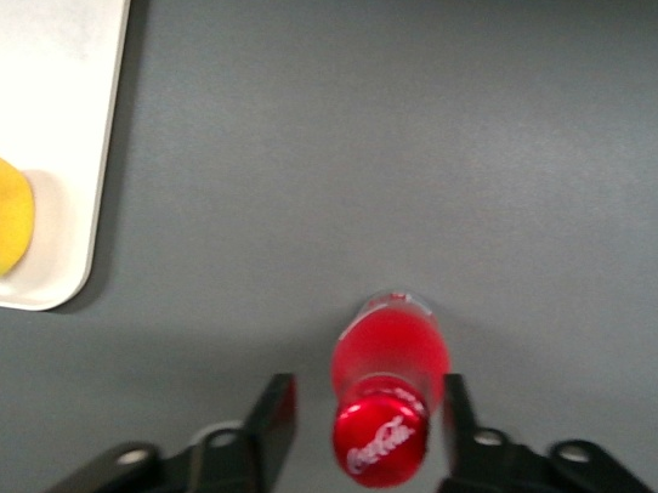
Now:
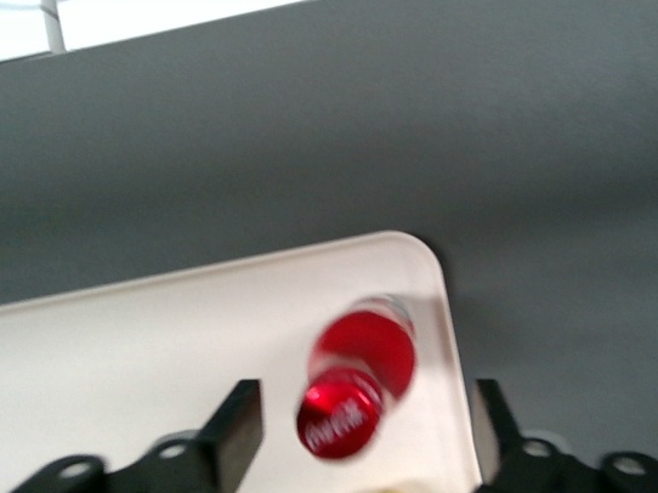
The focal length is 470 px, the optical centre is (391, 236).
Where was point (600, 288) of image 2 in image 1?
[290, 51]
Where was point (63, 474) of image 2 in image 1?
on the gripper
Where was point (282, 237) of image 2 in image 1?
out of view
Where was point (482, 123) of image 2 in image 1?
out of view
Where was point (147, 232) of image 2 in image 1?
out of view
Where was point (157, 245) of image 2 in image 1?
out of view
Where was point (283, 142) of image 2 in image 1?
out of view
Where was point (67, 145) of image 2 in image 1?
out of view
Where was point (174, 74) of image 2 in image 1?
out of view
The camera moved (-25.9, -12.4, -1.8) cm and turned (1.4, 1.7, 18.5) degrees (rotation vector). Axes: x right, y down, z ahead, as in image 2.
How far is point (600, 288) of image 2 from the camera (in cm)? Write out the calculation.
In image 1: (290, 51)
Lens distortion: small
Corrected for the turn = (290, 51) rotated by (-1.4, -1.7, -18.5) degrees = (225, 106)
Parallax in x = 225 - 600 = -375 px
Pixels from centre = 225 - 391 = -166 px
Depth = (focal length · move right - pixels from centre · move ahead) / parallax = (470 · (-25.9) - (-166) · (-1.8)) / (-375) = (-12173 - 298.8) / (-375) = -12471.8 / (-375) = 33.3 cm
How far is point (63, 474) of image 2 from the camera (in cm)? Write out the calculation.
In image 1: it moves with the camera, so can't triangulate
Depth ≈ 9.6 cm
